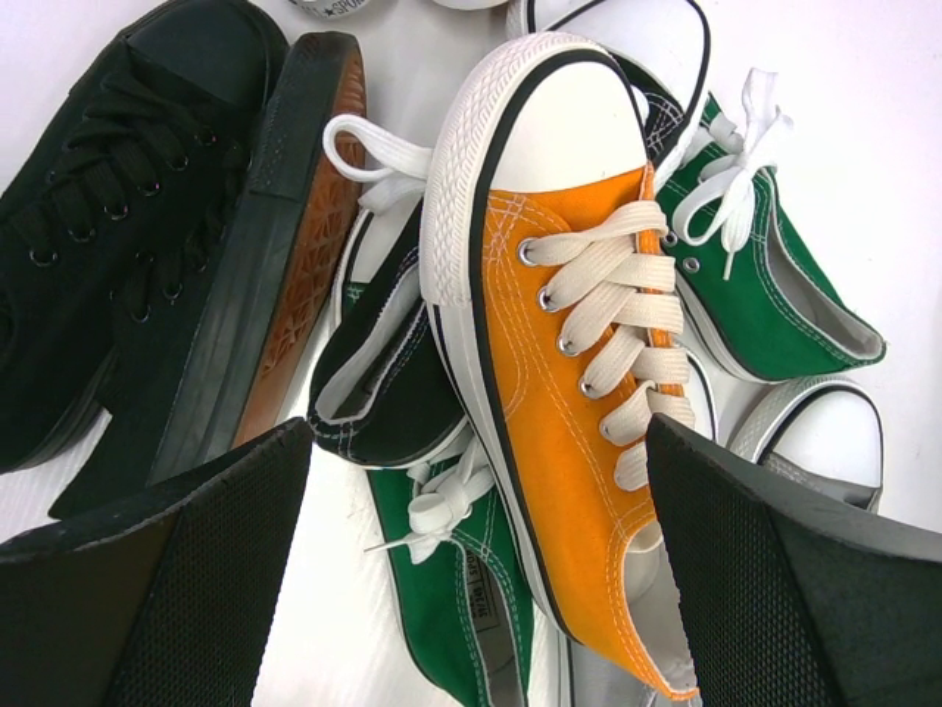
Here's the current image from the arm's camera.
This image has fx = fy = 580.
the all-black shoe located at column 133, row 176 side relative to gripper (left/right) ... Left.
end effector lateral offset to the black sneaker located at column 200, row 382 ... Left: 0.106 metres.
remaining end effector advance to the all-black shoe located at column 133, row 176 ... 0.128 metres.
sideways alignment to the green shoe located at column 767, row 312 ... Right: 0.146 metres.
